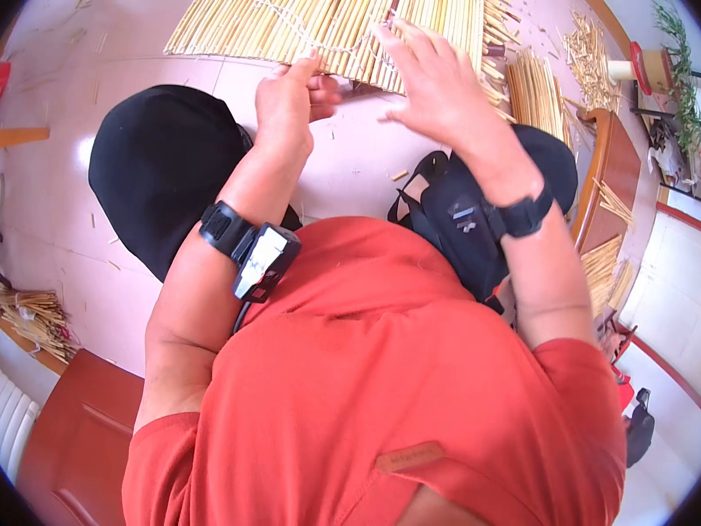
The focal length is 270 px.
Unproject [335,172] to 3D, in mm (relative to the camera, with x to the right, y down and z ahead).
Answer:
(-37, -216, 620)

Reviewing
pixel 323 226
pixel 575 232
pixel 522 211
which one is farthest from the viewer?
pixel 575 232

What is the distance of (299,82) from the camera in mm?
203

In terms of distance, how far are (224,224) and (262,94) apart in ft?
0.416

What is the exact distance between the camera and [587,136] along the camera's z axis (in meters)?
0.723

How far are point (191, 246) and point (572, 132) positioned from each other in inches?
48.98

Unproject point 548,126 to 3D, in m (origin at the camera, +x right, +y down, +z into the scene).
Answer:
(0.661, -0.446, 0.628)

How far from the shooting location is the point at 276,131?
204 mm

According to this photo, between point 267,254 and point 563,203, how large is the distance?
0.345m

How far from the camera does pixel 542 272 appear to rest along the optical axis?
222 mm

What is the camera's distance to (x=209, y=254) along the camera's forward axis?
21.1cm

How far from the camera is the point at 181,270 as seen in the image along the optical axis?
20.7 cm

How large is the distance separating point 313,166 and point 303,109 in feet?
1.338

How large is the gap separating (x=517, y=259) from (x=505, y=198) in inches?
2.94

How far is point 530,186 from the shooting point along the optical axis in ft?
0.642

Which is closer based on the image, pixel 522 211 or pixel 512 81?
pixel 522 211

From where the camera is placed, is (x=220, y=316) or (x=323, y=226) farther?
(x=323, y=226)

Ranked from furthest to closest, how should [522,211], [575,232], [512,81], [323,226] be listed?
[575,232] → [512,81] → [323,226] → [522,211]

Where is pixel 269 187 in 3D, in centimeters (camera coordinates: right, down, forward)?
(-6.9, -6.4, 21.8)

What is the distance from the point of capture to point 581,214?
0.706 metres

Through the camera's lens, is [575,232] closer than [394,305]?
No

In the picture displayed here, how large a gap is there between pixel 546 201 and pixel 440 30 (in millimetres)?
247

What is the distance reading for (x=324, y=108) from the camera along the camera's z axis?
263 millimetres
